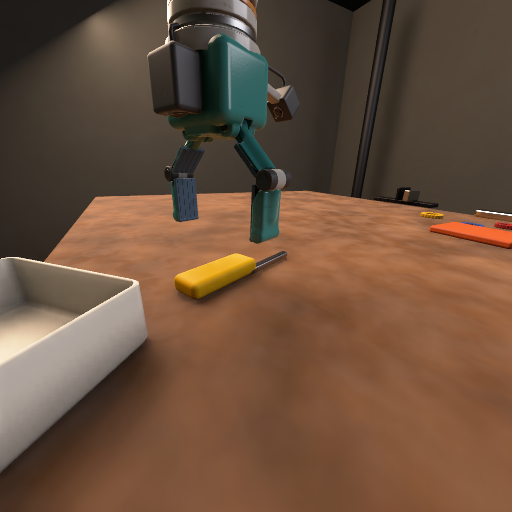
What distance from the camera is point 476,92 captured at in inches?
67.31

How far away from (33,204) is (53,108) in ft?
2.311

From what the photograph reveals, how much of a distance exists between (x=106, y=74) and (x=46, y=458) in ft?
7.782

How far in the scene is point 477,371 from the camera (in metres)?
0.146

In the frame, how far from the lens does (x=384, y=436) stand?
0.358 ft

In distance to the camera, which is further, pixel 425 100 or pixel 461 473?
pixel 425 100

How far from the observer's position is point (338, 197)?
3.357 feet

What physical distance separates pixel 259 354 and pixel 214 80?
0.181 m

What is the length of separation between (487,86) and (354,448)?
2568 mm

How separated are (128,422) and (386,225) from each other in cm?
56.6

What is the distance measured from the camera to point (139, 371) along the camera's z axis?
140 millimetres

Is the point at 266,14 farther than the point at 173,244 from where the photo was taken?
Yes

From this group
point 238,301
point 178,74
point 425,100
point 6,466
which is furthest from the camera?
point 425,100

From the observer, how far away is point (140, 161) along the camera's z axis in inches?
78.25

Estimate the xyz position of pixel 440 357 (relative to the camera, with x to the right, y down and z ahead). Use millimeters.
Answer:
(123, 68, 157)

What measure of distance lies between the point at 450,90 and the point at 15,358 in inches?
107.66

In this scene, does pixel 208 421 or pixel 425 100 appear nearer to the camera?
pixel 208 421

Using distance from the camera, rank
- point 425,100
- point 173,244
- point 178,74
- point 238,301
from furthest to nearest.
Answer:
point 425,100
point 173,244
point 238,301
point 178,74

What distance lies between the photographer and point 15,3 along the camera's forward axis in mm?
1423

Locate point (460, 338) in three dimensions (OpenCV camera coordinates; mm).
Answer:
(153, 62, 175)

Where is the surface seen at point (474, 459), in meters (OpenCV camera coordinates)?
(0.095, 0.088, 0.101)

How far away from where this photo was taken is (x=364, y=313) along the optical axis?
202 mm

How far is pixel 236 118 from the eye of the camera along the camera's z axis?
0.165m
